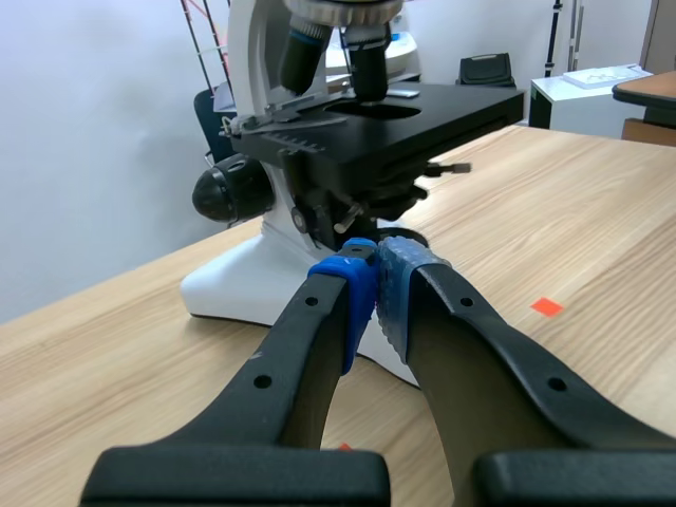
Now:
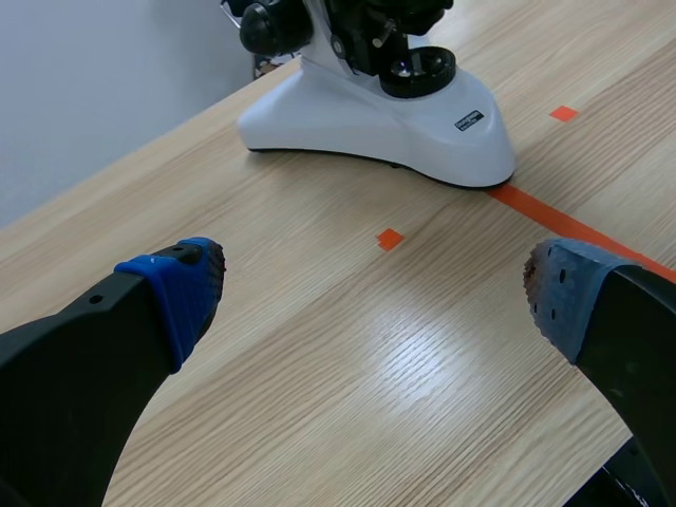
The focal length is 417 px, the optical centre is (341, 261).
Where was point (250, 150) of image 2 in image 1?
[192, 315]
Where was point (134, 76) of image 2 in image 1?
[108, 211]
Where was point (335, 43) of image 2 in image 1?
[296, 217]
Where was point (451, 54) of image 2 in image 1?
[422, 237]
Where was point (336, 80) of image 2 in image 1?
[296, 251]
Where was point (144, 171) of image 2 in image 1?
[64, 325]
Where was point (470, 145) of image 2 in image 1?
hidden
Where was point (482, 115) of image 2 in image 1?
hidden
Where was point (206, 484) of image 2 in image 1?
out of view
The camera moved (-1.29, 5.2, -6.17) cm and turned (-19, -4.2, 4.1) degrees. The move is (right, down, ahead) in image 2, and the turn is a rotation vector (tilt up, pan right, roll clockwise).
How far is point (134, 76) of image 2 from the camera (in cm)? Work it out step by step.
In image 1: (108, 211)
Lens distortion: small
With the camera's turn undone = (108, 211) rotated by (19, 4.2, -4.1) degrees = (119, 82)
Disparity in x = 119 - 134 = -15 px
Pixels from centre = 119 - 341 = -222 px
Depth = (focal length · move right - pixels from centre · move ahead) / disparity = (417 · (-1.29) - (-222) · (-6.17)) / (-15) = (-537.93 - 1369.74) / (-15) = -1907.67 / (-15) = 127.2 cm
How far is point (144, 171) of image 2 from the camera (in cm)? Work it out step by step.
In image 1: (64, 325)
Lens distortion: small
With the camera's turn undone = (64, 325) rotated by (19, 4.2, -4.1) degrees = (107, 204)
Disparity in x = 107 - 144 = -37 px
Pixels from centre = 107 - 341 = -234 px
Depth = (focal length · move right - pixels from centre · move ahead) / disparity = (417 · (-1.29) - (-234) · (-6.17)) / (-37) = (-537.93 - 1443.78) / (-37) = -1981.71 / (-37) = 53.6 cm
